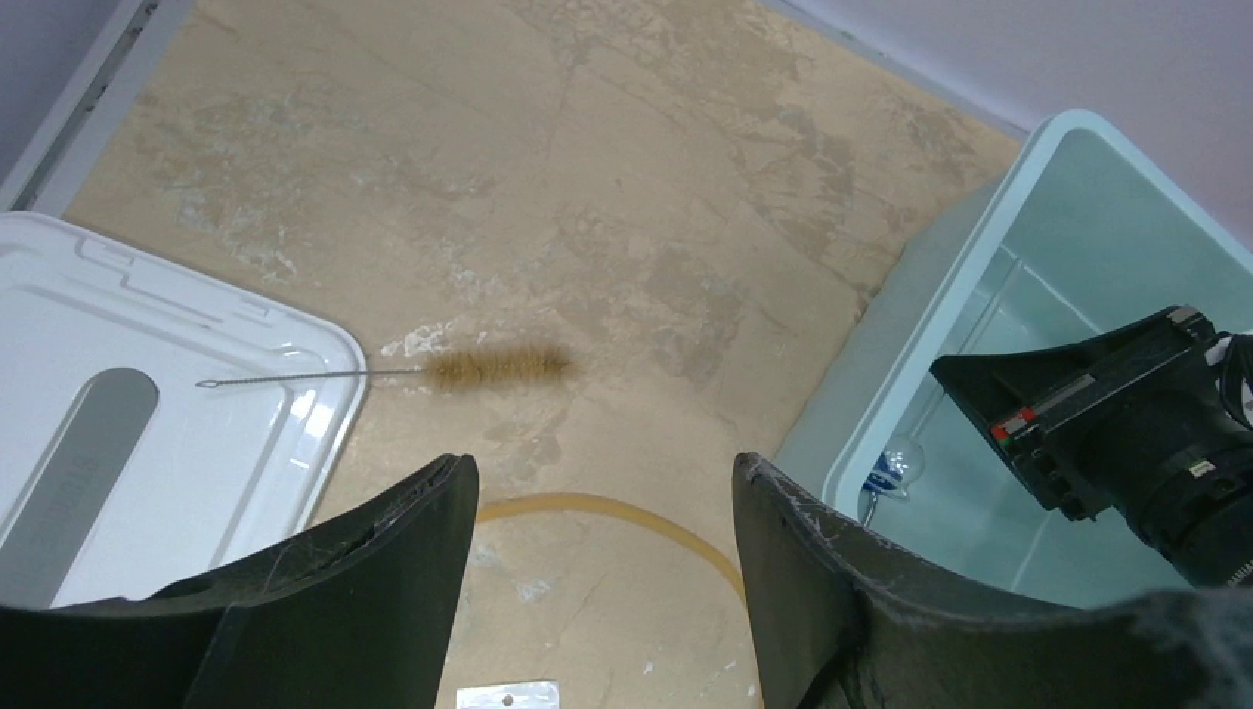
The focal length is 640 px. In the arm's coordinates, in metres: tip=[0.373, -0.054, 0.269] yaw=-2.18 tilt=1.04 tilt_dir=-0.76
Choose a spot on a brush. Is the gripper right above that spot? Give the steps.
Brush: at (458, 370)
Going straight down, the gripper lands at: (522, 476)
Offset right in the picture: about -0.040 m
Offset up in the picture: about 0.065 m
Picture right, in the arm's axes = (cos(yaw), sin(yaw)) = (cos(-2.18), sin(-2.18)) = (-0.572, -0.820)
Picture up, in the arm's axes = (-sin(yaw), cos(yaw)) = (0.820, -0.572)
Move = offset right * picture right + offset up * picture up = -0.040 * (-0.572, -0.820) + 0.065 * (0.820, -0.572) = (0.076, -0.004) m
Target = tip + move = (0.373, -0.054) + (0.076, -0.004) = (0.449, -0.058) m
Length of the move = sqrt(0.076^2 + (-0.004)^2) = 0.076 m
Lined up (within 0.02 m)? 0.076 >= 0.02, so no
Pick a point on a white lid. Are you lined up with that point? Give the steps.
White lid: at (107, 309)
Going straight down, the gripper lands at: (522, 476)
Offset right in the picture: about -0.224 m
Offset up in the picture: about 0.087 m
Picture right, in the arm's axes = (cos(yaw), sin(yaw)) = (cos(-2.18), sin(-2.18)) = (-0.572, -0.820)
Picture up, in the arm's axes = (-sin(yaw), cos(yaw)) = (0.820, -0.572)
Move = offset right * picture right + offset up * picture up = -0.224 * (-0.572, -0.820) + 0.087 * (0.820, -0.572) = (0.199, 0.134) m
Target = tip + move = (0.373, -0.054) + (0.199, 0.134) = (0.572, 0.080) m
Length of the move = sqrt(0.199^2 + 0.134^2) = 0.240 m
Lined up (within 0.02 m)? 0.240 >= 0.02, so no
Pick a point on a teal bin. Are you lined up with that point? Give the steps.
Teal bin: at (1076, 247)
Going straight down, the gripper lands at: (522, 476)
Offset right in the picture: about 0.350 m
Offset up in the picture: about 0.149 m
Picture right, in the arm's axes = (cos(yaw), sin(yaw)) = (cos(-2.18), sin(-2.18)) = (-0.572, -0.820)
Picture up, in the arm's axes = (-sin(yaw), cos(yaw)) = (0.820, -0.572)
Move = offset right * picture right + offset up * picture up = 0.350 * (-0.572, -0.820) + 0.149 * (0.820, -0.572) = (-0.078, -0.372) m
Target = tip + move = (0.373, -0.054) + (-0.078, -0.372) = (0.295, -0.426) m
Length of the move = sqrt((-0.078)^2 + (-0.372)^2) = 0.380 m
Lined up (within 0.02 m)? 0.380 >= 0.02, so no
